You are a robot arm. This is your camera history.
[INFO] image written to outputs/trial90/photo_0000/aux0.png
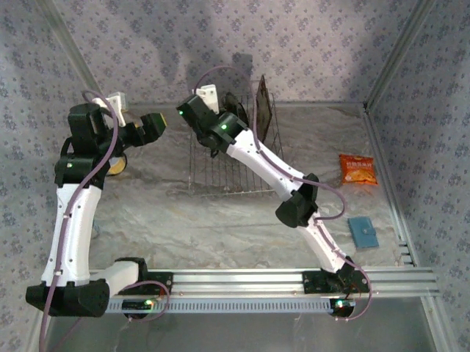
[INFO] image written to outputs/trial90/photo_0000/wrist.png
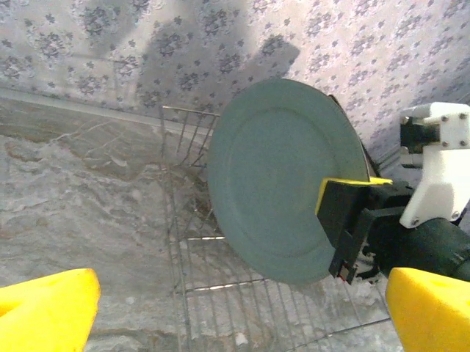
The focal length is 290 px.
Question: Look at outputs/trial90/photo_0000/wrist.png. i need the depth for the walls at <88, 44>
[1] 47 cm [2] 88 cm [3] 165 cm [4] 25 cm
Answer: 1

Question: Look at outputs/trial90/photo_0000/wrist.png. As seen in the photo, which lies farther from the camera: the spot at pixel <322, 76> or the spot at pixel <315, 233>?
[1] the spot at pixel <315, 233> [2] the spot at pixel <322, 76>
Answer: 2

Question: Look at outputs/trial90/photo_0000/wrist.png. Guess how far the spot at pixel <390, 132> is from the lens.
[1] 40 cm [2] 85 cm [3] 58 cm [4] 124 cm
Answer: 2

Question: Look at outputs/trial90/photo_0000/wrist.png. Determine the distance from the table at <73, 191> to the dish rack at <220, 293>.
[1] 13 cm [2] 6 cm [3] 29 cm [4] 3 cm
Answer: 3

